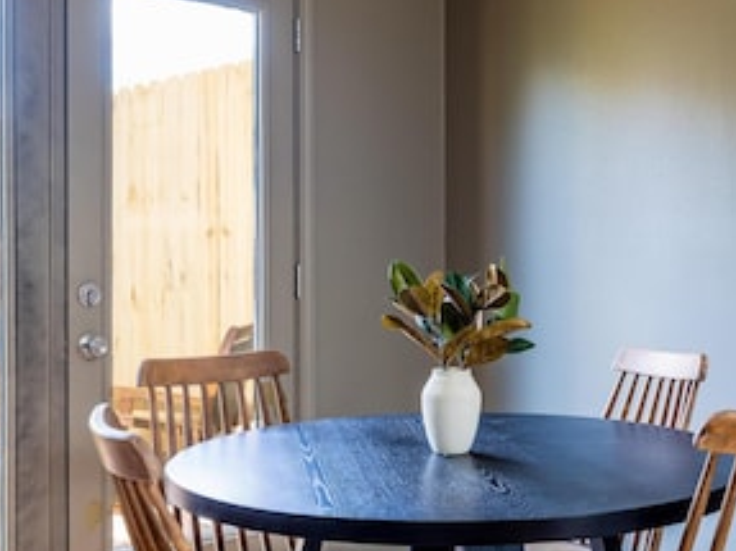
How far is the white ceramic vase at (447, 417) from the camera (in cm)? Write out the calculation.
Endpoints: (451, 366), (451, 456)
Physical size ≈ 16.8 cm
Size in pixels = 456 - 366 = 90 px
Focal length ≈ 1090 px
Distance = focal length × physical size / size in pixels = 1090 × 16.8 / 90 = 203.5 cm
